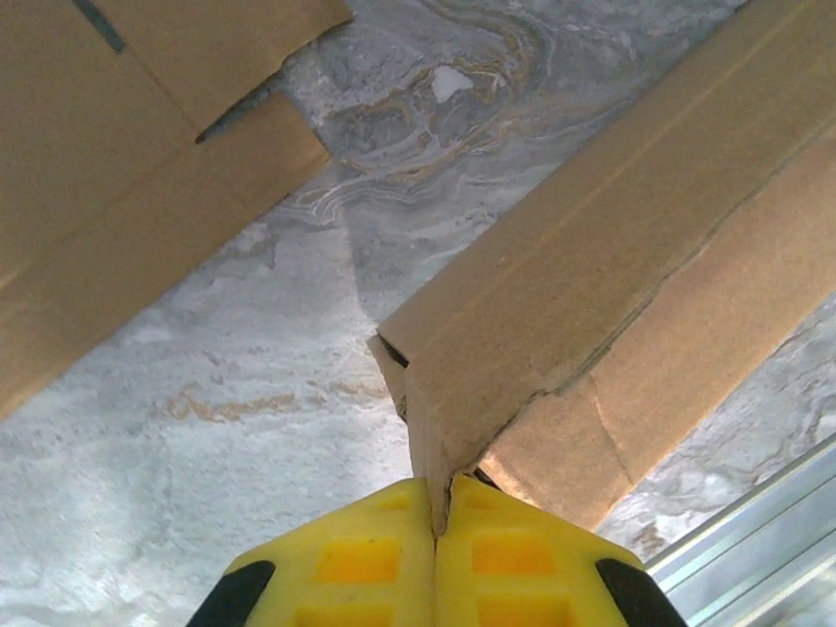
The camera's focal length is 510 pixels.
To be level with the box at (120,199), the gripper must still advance 17.5 centimeters.
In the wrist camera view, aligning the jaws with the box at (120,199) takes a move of 15.0 centimeters to the left and 1.6 centimeters up.
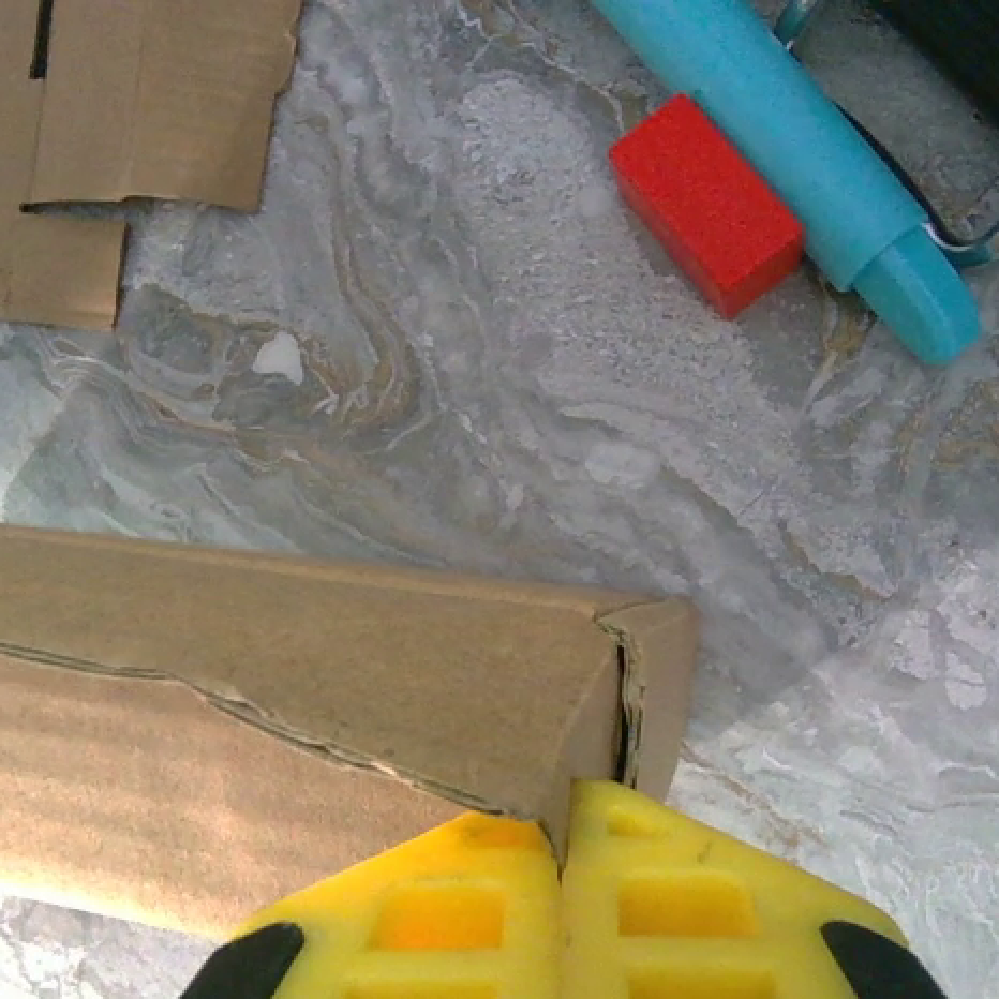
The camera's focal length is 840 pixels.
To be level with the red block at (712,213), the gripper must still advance 19.4 centimeters.
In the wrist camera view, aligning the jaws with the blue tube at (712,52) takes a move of 4.8 centimeters to the right and 9.1 centimeters up.
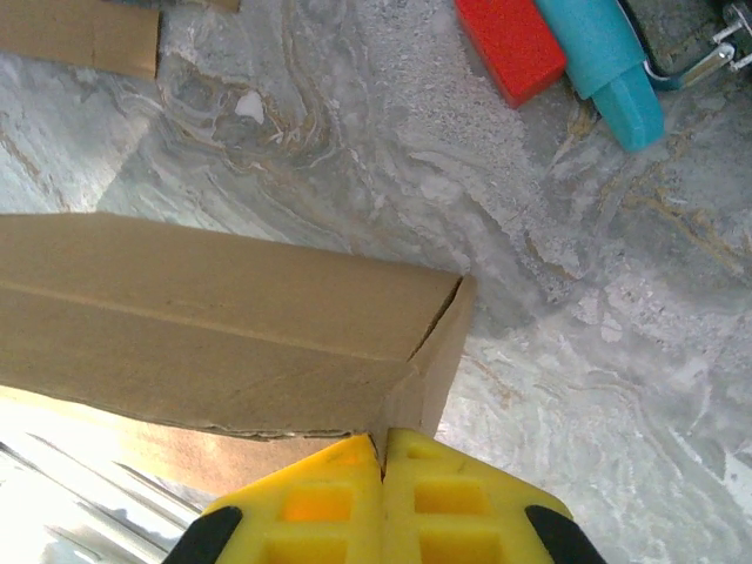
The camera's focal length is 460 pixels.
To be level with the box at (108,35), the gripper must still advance 28.1 centimeters.
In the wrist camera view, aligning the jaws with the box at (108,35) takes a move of 18.2 centimeters to the left and 9.2 centimeters up.
